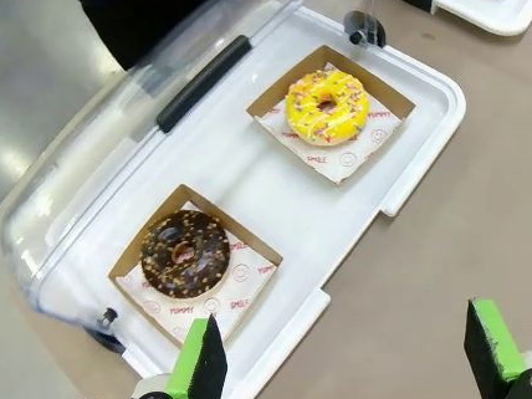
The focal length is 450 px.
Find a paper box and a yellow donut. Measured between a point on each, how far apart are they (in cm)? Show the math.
Paper box: pixel (337, 162), depth ≈ 49.0 cm
Yellow donut: pixel (328, 100), depth ≈ 50.7 cm
Offset in the image plane ≈ 7.2 cm
Depth offset = 50.7 − 49.0 = 1.7 cm
Distance = √(offset in the image plane² + depth offset²) = √(7.2² + 1.7²) = 7.4 cm
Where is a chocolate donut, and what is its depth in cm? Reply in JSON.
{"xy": [185, 254], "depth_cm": 42.4}
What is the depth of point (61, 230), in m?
0.288
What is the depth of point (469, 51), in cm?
55.1
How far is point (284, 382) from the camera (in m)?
0.401
